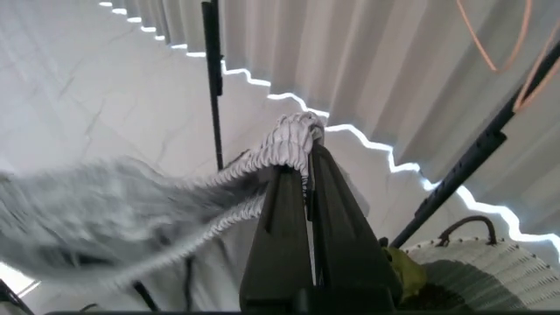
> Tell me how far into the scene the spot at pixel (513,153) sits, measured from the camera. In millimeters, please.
roughly 1108 millimeters
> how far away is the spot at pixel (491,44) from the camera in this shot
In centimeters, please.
roughly 95.4 centimeters
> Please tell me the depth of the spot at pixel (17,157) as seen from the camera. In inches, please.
roughly 47.9 inches
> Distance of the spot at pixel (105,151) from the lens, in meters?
roughly 1.316 meters
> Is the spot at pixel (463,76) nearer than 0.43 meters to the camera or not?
no
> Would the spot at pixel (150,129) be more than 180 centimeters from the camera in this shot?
no
